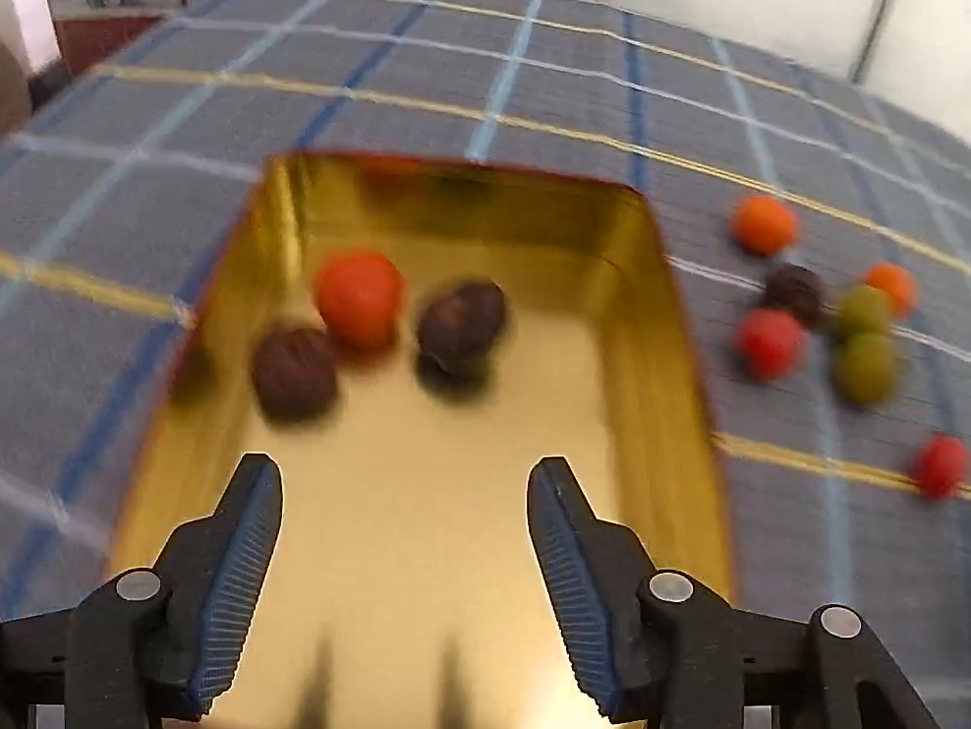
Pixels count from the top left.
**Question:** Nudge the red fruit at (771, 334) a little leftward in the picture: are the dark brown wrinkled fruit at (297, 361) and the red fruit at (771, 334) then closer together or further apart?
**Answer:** Closer together

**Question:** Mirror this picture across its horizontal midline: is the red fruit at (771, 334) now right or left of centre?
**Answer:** Right

